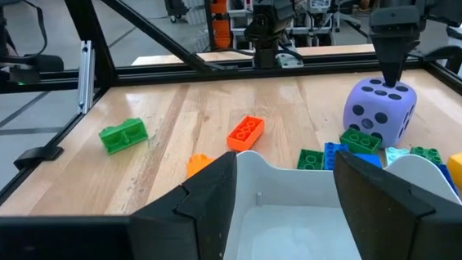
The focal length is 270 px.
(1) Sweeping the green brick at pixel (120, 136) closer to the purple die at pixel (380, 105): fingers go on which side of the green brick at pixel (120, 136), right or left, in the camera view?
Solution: left
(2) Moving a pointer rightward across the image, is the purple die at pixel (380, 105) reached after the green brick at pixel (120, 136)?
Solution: yes
